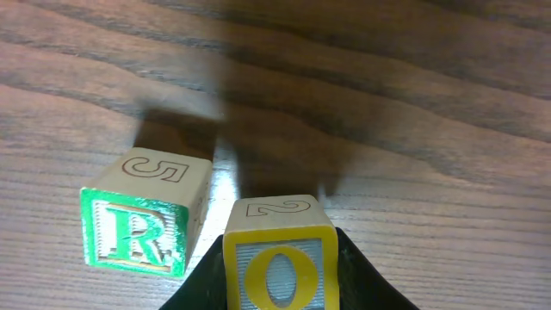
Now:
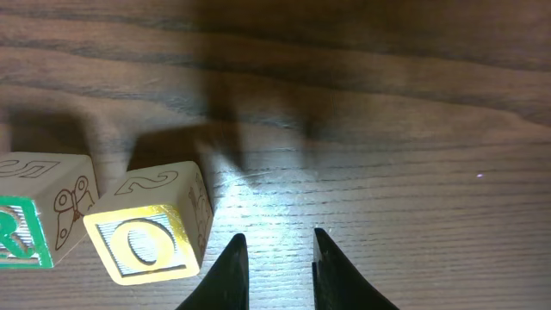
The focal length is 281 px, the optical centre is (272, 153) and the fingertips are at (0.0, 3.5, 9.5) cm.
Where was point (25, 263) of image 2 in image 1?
[156, 269]
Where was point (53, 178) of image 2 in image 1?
[196, 185]
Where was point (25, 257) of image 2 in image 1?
[158, 264]
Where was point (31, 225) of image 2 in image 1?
[179, 233]
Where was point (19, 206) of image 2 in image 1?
[169, 212]
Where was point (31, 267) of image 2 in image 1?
[160, 274]
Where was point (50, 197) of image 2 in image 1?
[194, 206]
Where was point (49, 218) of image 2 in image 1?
[191, 227]
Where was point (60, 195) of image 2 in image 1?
[197, 204]
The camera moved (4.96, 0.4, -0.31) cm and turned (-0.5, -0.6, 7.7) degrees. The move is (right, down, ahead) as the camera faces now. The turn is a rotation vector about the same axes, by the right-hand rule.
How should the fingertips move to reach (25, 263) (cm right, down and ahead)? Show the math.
Same point in image 1: (156, 269)
Lens distortion: small
With the camera's turn undone = (156, 269) rotated by (0.5, 0.6, -7.7) degrees = (176, 280)
Shift in x = 176 - 25 = 151 px
Pixels from centre = 176 - 272 = -96 px
Depth = (focal length × move right - pixels from centre × move ahead) / shift = (281 × 4.96 - (-96) × (-0.31)) / 151 = (1393.76 - 29.76) / 151 = 1364 / 151 = 9.0 cm
Right of the camera = (x - centre x) × depth / focal length = (25 - 272) × 9.0 / 281 = -7.9 cm
Down from the camera = (y - centre y) × depth / focal length = (263 - 153) × 9.0 / 281 = 3.5 cm
Offset = (right, down, depth) - fingertips = (-7.9, 3.5, 9.0) - (0.0, 3.5, 9.5) = (-7.9, 0.0, -0.5) cm
Is that point where the fingertips would close? no
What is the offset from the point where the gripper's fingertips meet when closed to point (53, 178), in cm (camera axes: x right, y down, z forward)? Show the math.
Same point in image 1: (196, 185)
Lens distortion: small
With the camera's turn undone = (196, 185) rotated by (0.5, 0.6, -7.7) degrees = (204, 192)
Shift in x = 204 - 53 = 151 px
Pixels from centre = 204 - 272 = -68 px
Depth = (focal length × move right - pixels from centre × move ahead) / shift = (281 × 4.96 - (-68) × (-0.31)) / 151 = (1393.76 - 21.08) / 151 = 1372.68 / 151 = 9.1 cm
Right of the camera = (x - centre x) × depth / focal length = (53 - 272) × 9.1 / 281 = -7.1 cm
Down from the camera = (y - centre y) × depth / focal length = (178 - 153) × 9.1 / 281 = 0.8 cm
Offset = (right, down, depth) - fingertips = (-7.1, 0.8, 9.1) - (0.0, 3.5, 9.5) = (-7.1, -2.7, -0.4) cm
Is that point where the fingertips would close? no
